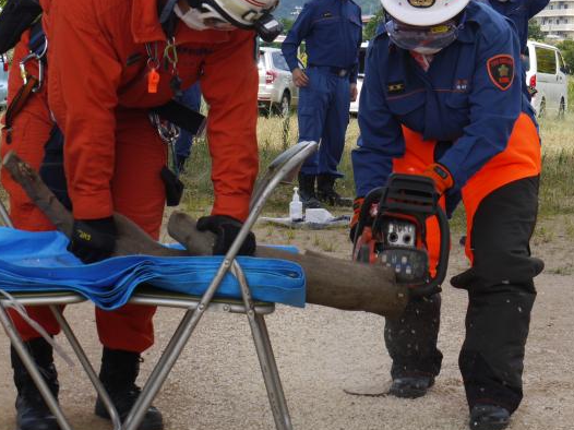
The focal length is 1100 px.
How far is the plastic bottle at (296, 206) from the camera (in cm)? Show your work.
Endpoints: (296, 187), (296, 222)
Actual span ≈ 28.8 cm
Apparent span = 222 − 187 = 35 px
Distance = focal length × actual span / apparent span = 1100 × 28.8 / 35 = 905.1 cm
